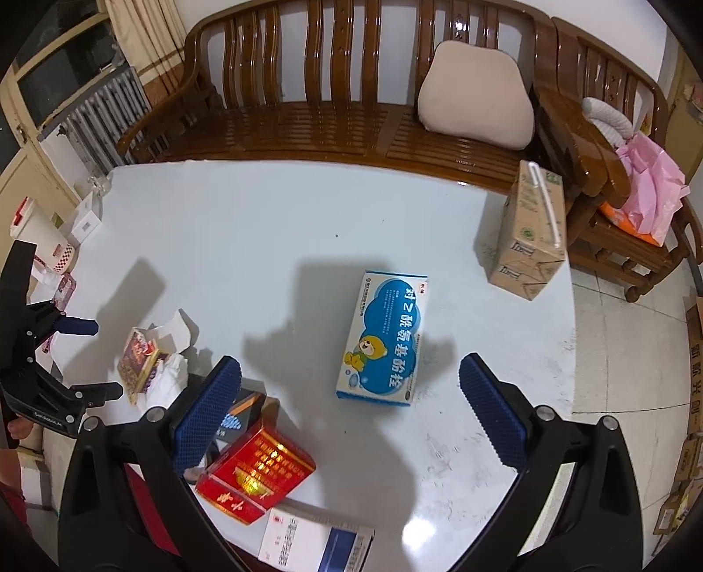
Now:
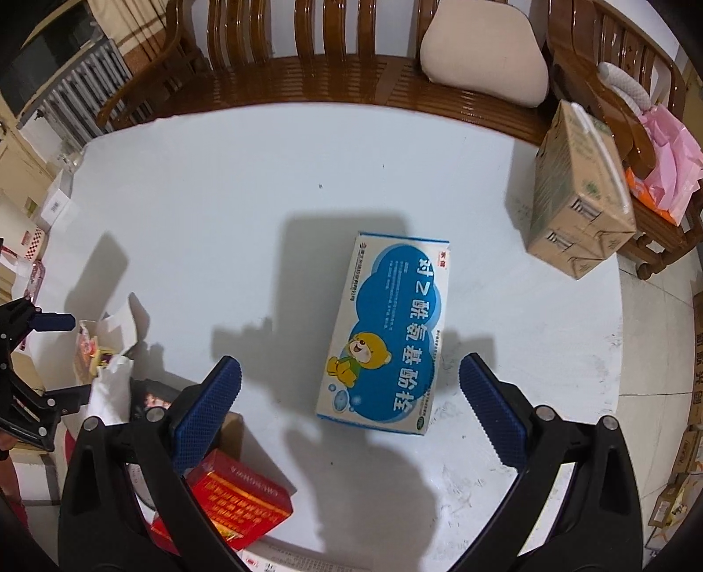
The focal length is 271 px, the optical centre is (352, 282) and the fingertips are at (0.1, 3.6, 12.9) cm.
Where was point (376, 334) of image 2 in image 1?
[377, 336]
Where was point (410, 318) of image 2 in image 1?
[400, 326]
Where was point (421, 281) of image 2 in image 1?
[407, 303]
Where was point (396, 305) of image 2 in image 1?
[390, 318]
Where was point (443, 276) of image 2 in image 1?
[422, 300]
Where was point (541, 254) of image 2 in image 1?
[499, 283]
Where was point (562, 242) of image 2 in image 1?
[512, 273]
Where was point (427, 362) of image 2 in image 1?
[411, 354]
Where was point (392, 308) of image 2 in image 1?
[387, 320]
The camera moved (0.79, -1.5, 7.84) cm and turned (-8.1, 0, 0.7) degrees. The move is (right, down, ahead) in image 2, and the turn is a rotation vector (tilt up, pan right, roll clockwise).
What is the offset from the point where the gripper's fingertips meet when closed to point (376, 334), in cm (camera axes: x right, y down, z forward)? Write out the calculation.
Same point in image 1: (377, 336)
Lens distortion: small
With the camera's turn undone = (377, 336) rotated by (8.1, 0, -0.7) degrees = (377, 297)
Parallax in y = 297 - 334 = -37 px
Pixels from centre = 297 - 282 = 15 px
Depth = (focal length · move down - pixels from centre · move ahead) / parallax = (271 · (-1.5) - 15 · 7.84) / (-37) = (-406.5 - 117.6) / (-37) = -524.1 / (-37) = 14.2 cm
Right of the camera = (x - centre x) · depth / focal length = (376 - 352) · 14.2 / 271 = 1.3 cm
Down from the camera = (y - centre y) · depth / focal length = (334 - 282) · 14.2 / 271 = 2.7 cm
From the fingertips = (right, down, depth) - fingertips = (1.3, 2.7, 14.2) - (0.1, 3.6, 12.9) = (1.2, -0.9, 1.3) cm
Is that point where the fingertips would close? maybe
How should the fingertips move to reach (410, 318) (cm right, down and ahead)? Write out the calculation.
Same point in image 1: (400, 326)
Lens distortion: small
With the camera's turn undone = (400, 326) rotated by (8.1, 0, -0.7) degrees = (400, 287)
Parallax in y = 287 - 318 = -31 px
Pixels from centre = 287 - 282 = 5 px
Depth = (focal length · move down - pixels from centre · move ahead) / parallax = (271 · (-1.5) - 5 · 7.84) / (-31) = (-406.5 - 39.2) / (-31) = -445.7 / (-31) = 14.4 cm
Right of the camera = (x - centre x) · depth / focal length = (410 - 352) · 14.4 / 271 = 3.1 cm
Down from the camera = (y - centre y) · depth / focal length = (318 - 282) · 14.4 / 271 = 1.9 cm
From the fingertips = (right, down, depth) - fingertips = (3.1, 1.9, 14.4) - (0.1, 3.6, 12.9) = (3.0, -1.7, 1.5) cm
Is that point where the fingertips would close? no
